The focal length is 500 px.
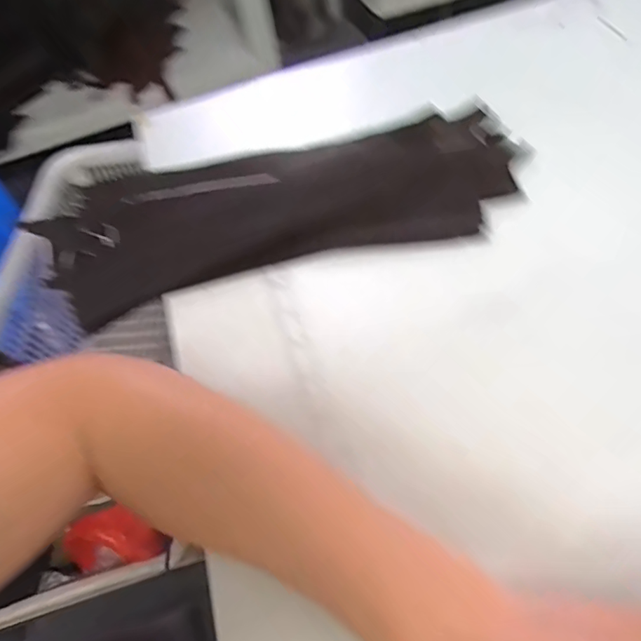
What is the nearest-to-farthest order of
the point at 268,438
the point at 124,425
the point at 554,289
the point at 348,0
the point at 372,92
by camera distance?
1. the point at 124,425
2. the point at 268,438
3. the point at 554,289
4. the point at 372,92
5. the point at 348,0

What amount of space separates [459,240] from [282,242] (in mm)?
123

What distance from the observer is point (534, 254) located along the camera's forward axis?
0.335 metres

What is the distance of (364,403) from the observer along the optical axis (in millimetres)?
286

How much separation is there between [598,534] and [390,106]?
41.7 centimetres

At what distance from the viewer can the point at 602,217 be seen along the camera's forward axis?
0.353 meters

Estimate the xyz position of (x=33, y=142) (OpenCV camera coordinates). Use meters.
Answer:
(-0.864, -0.535, 1.503)

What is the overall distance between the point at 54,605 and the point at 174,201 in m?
0.766

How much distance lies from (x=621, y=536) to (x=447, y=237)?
0.658 ft

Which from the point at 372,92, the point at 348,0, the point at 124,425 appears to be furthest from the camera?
the point at 348,0

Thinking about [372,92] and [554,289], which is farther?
[372,92]

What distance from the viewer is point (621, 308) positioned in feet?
1.023

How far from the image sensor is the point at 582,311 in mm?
311

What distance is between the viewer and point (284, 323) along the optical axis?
1.061 ft

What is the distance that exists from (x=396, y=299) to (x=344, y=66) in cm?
28.6

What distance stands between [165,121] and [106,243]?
170mm

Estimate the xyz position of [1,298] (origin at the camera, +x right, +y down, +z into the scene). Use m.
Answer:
(-0.338, -0.023, 0.529)

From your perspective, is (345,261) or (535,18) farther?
(535,18)

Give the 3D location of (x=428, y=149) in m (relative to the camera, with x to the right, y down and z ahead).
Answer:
(0.080, -0.126, 0.369)

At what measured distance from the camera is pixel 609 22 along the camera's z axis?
1.583ft

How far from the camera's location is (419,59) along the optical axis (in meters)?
0.494

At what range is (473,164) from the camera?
0.370m

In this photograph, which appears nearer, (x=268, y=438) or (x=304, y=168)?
(x=268, y=438)
